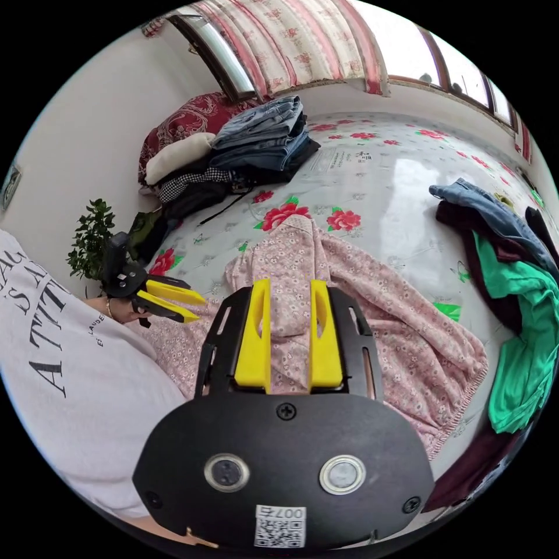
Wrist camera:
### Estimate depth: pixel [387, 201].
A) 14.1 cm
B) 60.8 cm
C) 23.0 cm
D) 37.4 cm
D

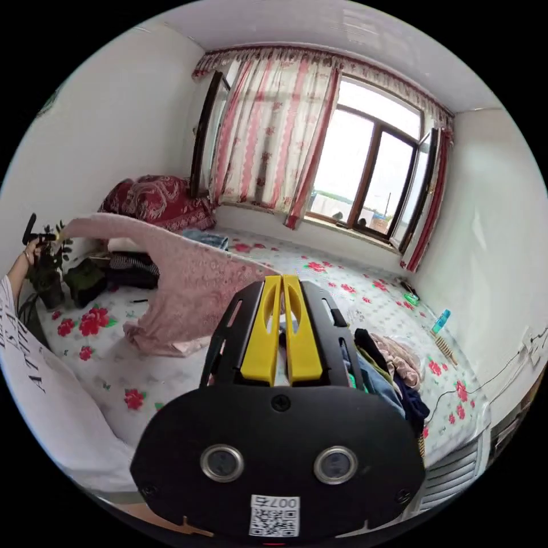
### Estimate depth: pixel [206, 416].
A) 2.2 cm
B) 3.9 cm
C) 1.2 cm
B

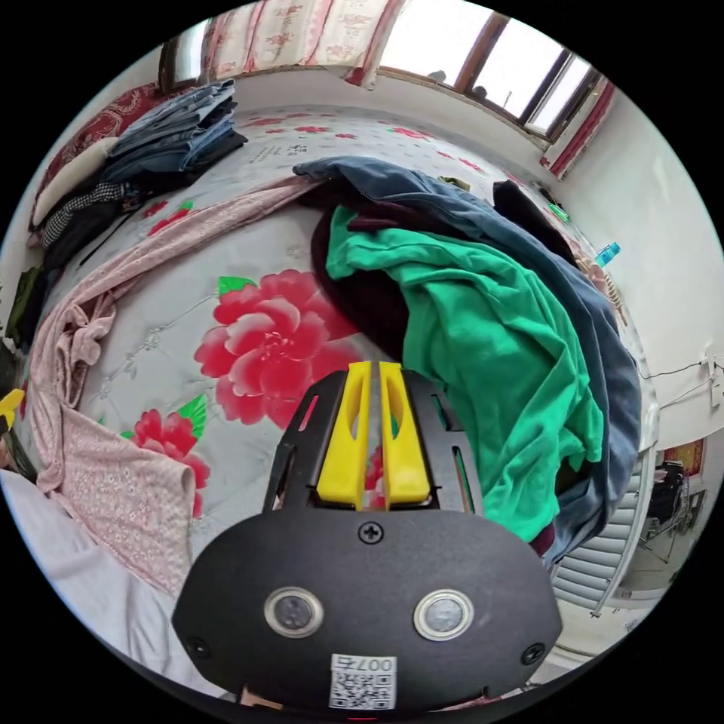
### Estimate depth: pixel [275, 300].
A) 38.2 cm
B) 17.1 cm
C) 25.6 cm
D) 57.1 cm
C

